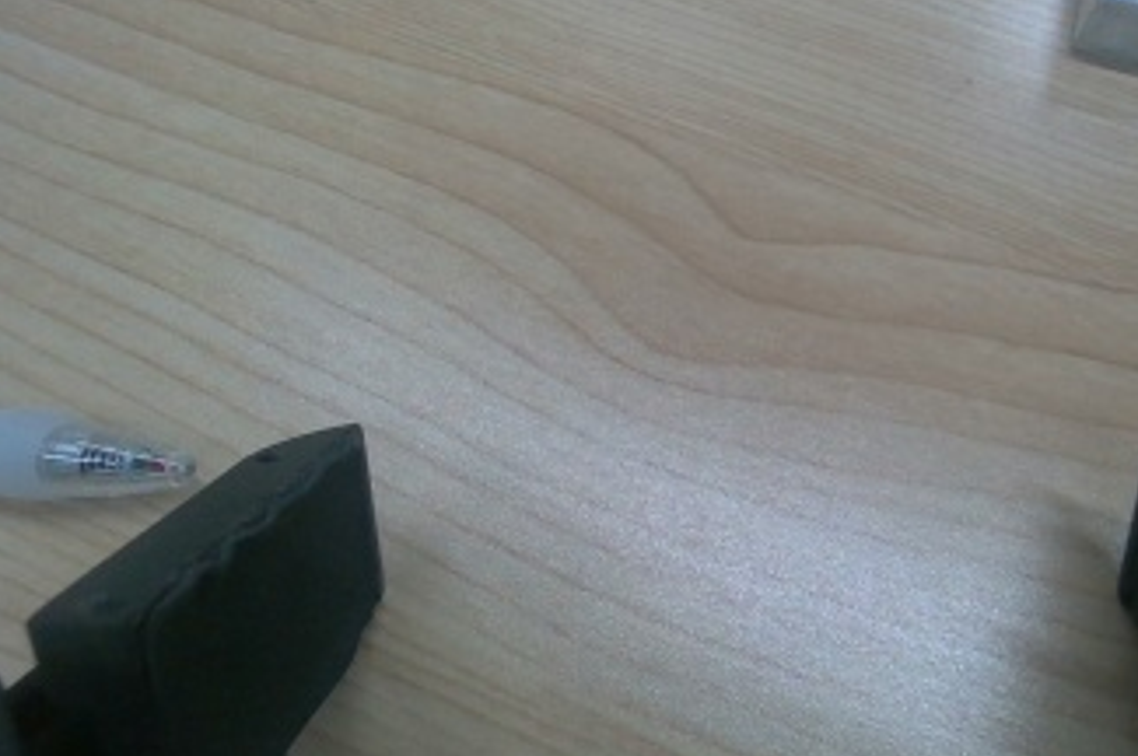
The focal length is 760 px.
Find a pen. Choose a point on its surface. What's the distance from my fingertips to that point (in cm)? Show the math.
Where the fingertips would meet: pixel (741, 453), depth: about 11.2 cm
Pen: pixel (61, 456), depth: about 9.6 cm
Forward = object depth - fingertip depth = 9.6 - 11.2 = -1.6 cm
Right of the fingertips: about -8.8 cm
Down from the fingertips: about 0.0 cm
Distance = sqrt(forward^2 + right^2 + down^2) = sqrt((-1.6)^2 + (-8.8)^2 + 0.0^2) = 8.9 cm
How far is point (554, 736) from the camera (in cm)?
8.9
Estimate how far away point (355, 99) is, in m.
0.135
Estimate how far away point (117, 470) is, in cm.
9.7
